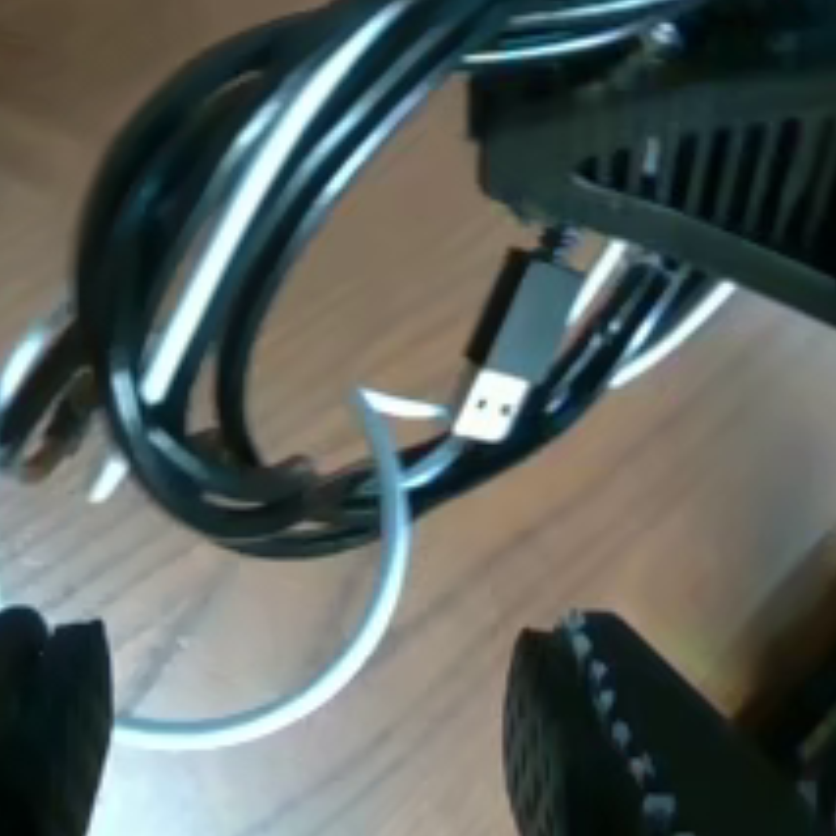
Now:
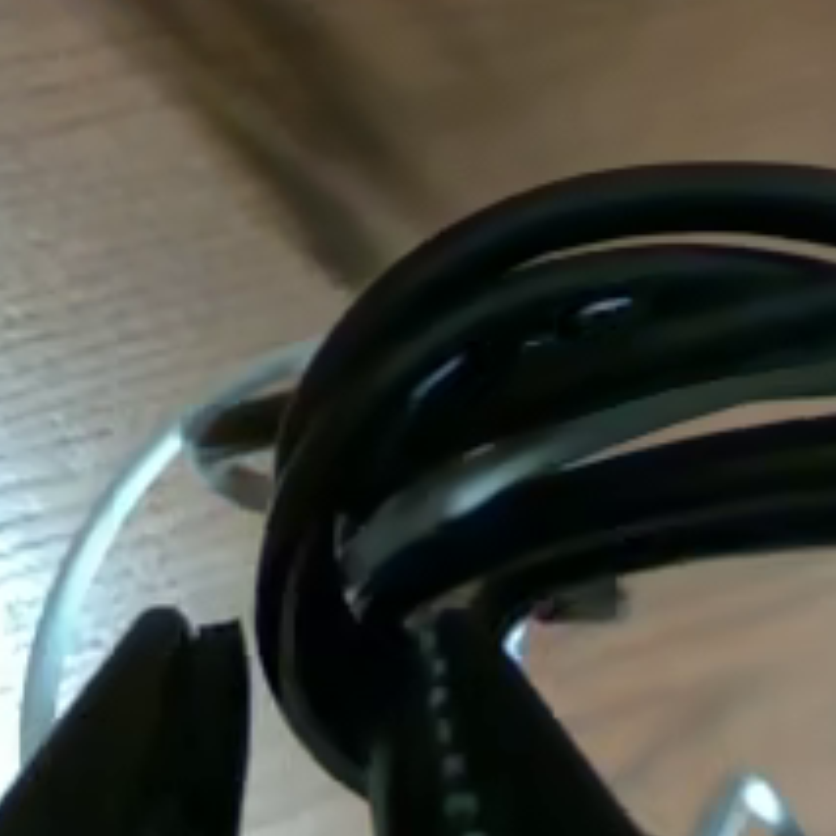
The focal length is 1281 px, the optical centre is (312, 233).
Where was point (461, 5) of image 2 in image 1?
out of view
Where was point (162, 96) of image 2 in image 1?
out of view
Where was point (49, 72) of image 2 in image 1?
out of view
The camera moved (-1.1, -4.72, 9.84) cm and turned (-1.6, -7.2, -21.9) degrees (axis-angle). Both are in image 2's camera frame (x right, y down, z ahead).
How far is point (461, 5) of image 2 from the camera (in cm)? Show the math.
Match in image 1: out of view, so can't triangulate
Depth ≈ 21.1 cm
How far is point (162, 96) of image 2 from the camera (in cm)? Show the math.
Match in image 1: out of view, so can't triangulate
Depth ≈ 19.4 cm
